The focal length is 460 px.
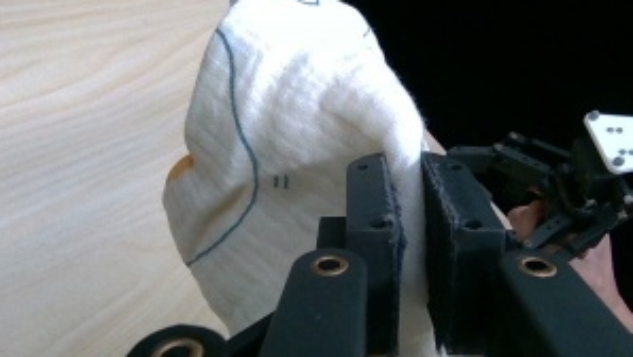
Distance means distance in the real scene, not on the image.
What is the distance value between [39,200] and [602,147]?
0.35 metres

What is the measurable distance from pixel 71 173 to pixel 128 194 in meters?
0.03

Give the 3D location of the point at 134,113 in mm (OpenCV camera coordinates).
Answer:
(-117, -43, 312)

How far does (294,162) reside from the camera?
0.13 metres

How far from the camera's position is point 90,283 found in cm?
24.3

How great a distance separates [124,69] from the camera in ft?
1.08

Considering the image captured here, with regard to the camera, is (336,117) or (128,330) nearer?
(336,117)

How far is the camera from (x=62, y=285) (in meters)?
0.24

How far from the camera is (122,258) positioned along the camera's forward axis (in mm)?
258

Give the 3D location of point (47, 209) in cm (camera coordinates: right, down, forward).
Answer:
(-13.7, 1.6, 25.2)

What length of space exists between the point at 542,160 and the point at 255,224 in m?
0.31

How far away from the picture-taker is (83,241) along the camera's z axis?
0.25 meters

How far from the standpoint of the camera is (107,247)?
0.26m

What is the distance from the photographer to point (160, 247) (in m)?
0.27

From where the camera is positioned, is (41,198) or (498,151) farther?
(498,151)

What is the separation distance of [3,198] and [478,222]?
0.25m

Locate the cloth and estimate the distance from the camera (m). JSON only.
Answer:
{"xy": [296, 109], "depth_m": 0.126}

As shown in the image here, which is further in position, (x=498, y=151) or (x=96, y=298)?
(x=498, y=151)
